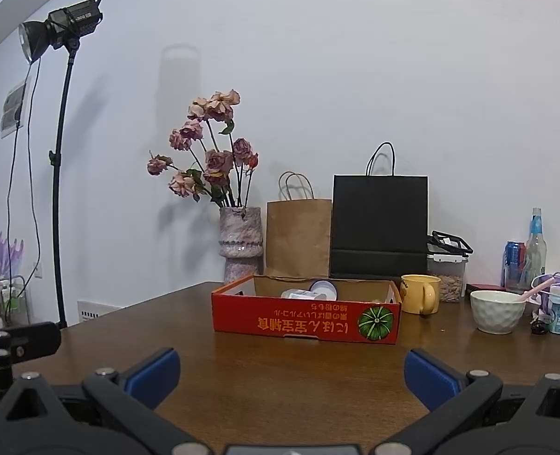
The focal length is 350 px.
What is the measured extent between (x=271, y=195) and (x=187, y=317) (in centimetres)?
51.2

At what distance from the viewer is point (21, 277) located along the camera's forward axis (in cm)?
159.8

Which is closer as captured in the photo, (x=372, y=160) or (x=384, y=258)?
(x=384, y=258)

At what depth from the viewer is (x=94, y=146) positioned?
135.7 centimetres

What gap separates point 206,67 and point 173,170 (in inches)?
15.79

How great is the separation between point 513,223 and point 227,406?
0.906m

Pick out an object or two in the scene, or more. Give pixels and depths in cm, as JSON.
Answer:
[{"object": "yellow mug", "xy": [419, 300], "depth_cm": 69.6}, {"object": "white bowl", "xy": [495, 318], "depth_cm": 52.5}, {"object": "light stand", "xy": [55, 159], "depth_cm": 96.1}, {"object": "red cardboard box", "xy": [307, 322], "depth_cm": 55.3}, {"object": "flower vase", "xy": [240, 243], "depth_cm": 98.3}]

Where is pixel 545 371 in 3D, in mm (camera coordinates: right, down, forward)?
(380, 193, 352)

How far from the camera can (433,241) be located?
0.828 m

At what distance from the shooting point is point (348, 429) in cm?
28.4

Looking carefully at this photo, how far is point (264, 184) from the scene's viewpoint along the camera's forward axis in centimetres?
108.3

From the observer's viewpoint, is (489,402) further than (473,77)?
No

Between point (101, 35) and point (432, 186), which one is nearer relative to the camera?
point (432, 186)

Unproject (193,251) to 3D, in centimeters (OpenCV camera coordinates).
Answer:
(-30.3, 8.1, 118.0)

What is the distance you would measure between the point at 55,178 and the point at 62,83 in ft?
2.897

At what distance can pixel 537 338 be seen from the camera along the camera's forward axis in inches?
19.10

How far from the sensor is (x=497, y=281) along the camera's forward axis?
33.35 inches

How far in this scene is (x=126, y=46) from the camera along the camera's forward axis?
1.303 metres
